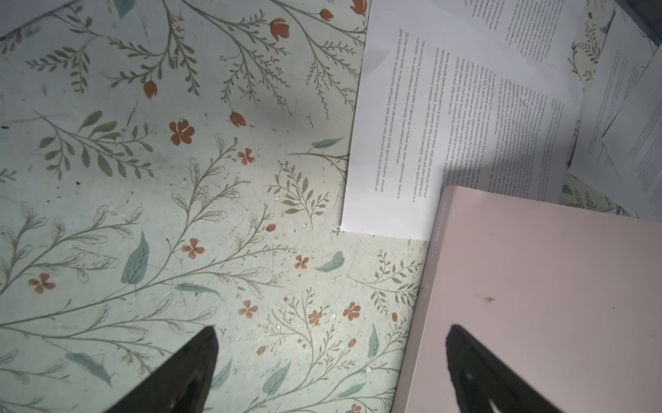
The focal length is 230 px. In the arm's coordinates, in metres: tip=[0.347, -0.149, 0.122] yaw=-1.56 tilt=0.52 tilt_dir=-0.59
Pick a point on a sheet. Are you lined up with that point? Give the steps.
Sheet: pixel (467, 114)
Going straight down, the gripper lands at: (288, 265)
Offset right in the image ~ 0.186 m
Offset up in the image ~ 0.136 m
Image right, in the arm's axes = (cos(yaw), sin(yaw)) = (cos(-1.56), sin(-1.56)) = (0.011, -1.000)
Image up, in the arm's axes = (-sin(yaw), cos(yaw)) = (1.000, 0.011)
Move = offset right * image right + offset up * image up = 0.186 * (0.011, -1.000) + 0.136 * (1.000, 0.011) = (0.138, -0.185) m
Goal = tip + move = (0.347, -0.149) + (0.138, -0.185) = (0.485, -0.334) m
Length of the move = sqrt(0.138**2 + (-0.185)**2) = 0.231 m
Lined up (within 0.02 m)? 0.231 >= 0.02, so no
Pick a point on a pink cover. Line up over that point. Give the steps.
Pink cover: pixel (545, 276)
Going straight down, the gripper lands at: (288, 265)
Offset right in the image ~ 0.237 m
Offset up in the image ~ -0.017 m
Image right, in the arm's axes = (cos(yaw), sin(yaw)) = (cos(-1.56), sin(-1.56)) = (0.011, -1.000)
Image up, in the arm's axes = (-sin(yaw), cos(yaw)) = (1.000, 0.011)
Move = offset right * image right + offset up * image up = 0.237 * (0.011, -1.000) + (-0.017) * (1.000, 0.011) = (-0.014, -0.237) m
Goal = tip + move = (0.347, -0.149) + (-0.014, -0.237) = (0.333, -0.386) m
Length of the move = sqrt((-0.014)**2 + (-0.237)**2) = 0.237 m
Already lined up (within 0.02 m)? 0.237 >= 0.02, so no
